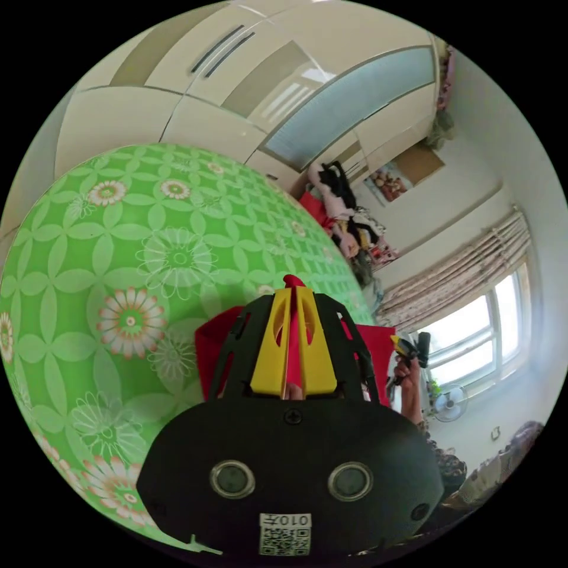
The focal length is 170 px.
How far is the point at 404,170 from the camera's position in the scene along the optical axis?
1.52 m

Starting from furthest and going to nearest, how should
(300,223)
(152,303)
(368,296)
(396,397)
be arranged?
(368,296)
(396,397)
(300,223)
(152,303)

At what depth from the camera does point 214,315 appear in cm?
23.9

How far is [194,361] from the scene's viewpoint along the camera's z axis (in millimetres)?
188

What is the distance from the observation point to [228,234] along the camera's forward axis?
0.34 meters

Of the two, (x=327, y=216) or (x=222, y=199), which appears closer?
(x=222, y=199)

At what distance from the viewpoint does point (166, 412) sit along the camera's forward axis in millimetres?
131

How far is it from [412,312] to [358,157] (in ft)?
6.21

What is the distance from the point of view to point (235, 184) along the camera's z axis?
452mm

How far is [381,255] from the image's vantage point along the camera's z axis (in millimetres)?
2000

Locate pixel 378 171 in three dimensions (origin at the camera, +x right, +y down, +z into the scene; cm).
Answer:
(125.7, -161.1, 170.1)

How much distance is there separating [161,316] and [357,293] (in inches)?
32.41

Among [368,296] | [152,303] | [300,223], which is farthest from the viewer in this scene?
[368,296]

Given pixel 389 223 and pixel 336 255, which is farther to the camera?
pixel 389 223

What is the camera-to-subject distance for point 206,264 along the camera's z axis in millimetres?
266

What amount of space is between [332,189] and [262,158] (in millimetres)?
536

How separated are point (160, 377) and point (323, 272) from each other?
1.848 ft

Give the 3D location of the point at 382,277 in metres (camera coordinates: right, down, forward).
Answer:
(1.290, -0.173, 2.013)

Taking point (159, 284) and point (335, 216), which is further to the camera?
point (335, 216)

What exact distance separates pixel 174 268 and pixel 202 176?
1.018 ft

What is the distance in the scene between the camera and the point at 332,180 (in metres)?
1.03

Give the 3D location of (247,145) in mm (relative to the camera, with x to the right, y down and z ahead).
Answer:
(-211, -773, 671)

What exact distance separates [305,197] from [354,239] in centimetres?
83.0
